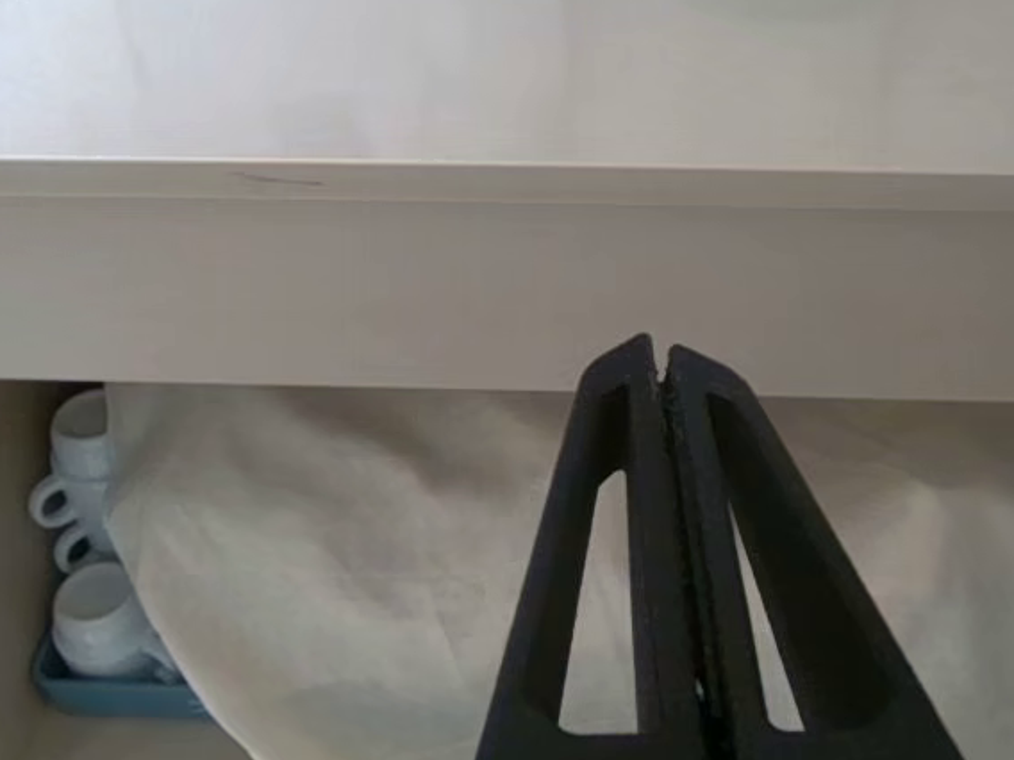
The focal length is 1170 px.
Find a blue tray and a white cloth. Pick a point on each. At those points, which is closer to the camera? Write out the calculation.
Blue tray: at (86, 696), depth: about 78.2 cm
White cloth: at (324, 509), depth: about 70.7 cm
Compare the depths: 70.7 < 78.2
Answer: white cloth
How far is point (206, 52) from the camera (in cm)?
44.2
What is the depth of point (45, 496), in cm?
77.1
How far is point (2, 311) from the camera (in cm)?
43.9
